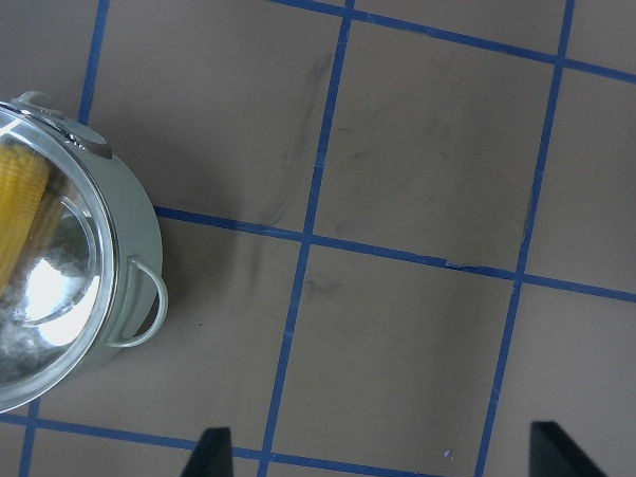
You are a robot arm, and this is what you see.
What's the range from the camera to the lid near (57, 253)?
(A) 65.7 cm
(B) 45.5 cm
(B) 45.5 cm
Does the end effector have to travel left to line up with the corn near (24, 169)?
(A) Yes
(B) No
(A) Yes
How much reach is still needed along the approach axis to get level with the corn near (24, 169)?
(A) 25.6 cm
(B) 37.9 cm
(C) 56.1 cm
(A) 25.6 cm
Could you work out how far sideways the hand needs to shift to line up with the lid near (57, 253)?
(A) 27.7 cm to the left
(B) 27.7 cm to the right
(A) 27.7 cm to the left
